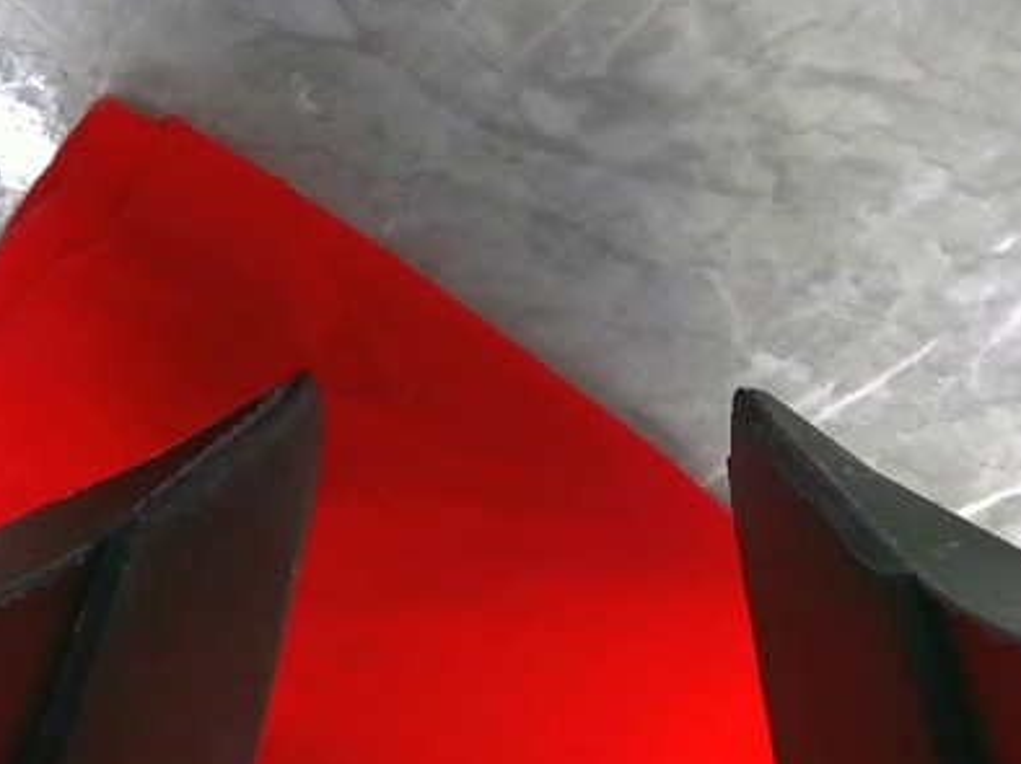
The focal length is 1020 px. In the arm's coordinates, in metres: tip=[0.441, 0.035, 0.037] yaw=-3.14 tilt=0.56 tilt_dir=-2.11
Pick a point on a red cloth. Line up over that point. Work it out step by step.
Red cloth: pixel (516, 705)
Going straight down, the gripper lands at: (496, 361)
Error right in the picture ≈ 0.004 m
Error up in the picture ≈ -0.078 m
Picture right, in the arm's axes = (cos(yaw), sin(yaw)) = (cos(-3.14), sin(-3.14)) = (-1.000, -0.002)
Picture up, in the arm's axes = (-sin(yaw), cos(yaw)) = (0.002, -1.000)
Move = error right · picture right + error up · picture up = 0.004 · (-1.000, -0.002) + (-0.078) · (0.002, -1.000) = (-0.004, 0.078) m
Target = tip + move = (0.441, 0.035) + (-0.004, 0.078) = (0.437, 0.113) m
Length of the move = √((-0.004)² + 0.078²) = 0.078 m
Lined up already (within 0.02 m)? 0.078 ≥ 0.02, so no
